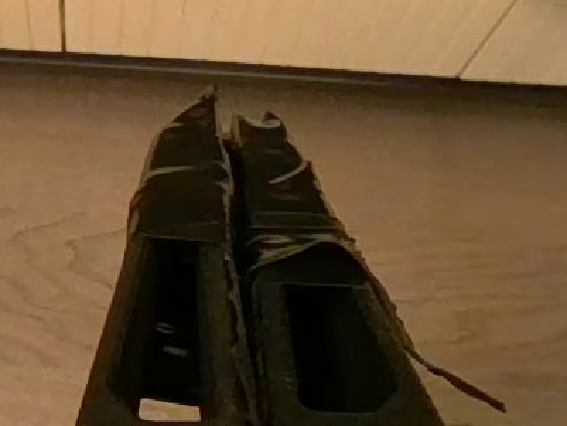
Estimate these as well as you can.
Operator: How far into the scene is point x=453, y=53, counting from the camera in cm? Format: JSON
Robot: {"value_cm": 70.7}
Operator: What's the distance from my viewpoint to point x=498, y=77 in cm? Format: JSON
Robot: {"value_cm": 74.3}
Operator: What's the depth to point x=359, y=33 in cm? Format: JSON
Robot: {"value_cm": 67.6}
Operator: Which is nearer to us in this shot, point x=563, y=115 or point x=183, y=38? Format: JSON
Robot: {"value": "point x=183, y=38"}
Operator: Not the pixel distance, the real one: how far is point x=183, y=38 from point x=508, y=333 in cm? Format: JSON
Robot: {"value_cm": 36.9}
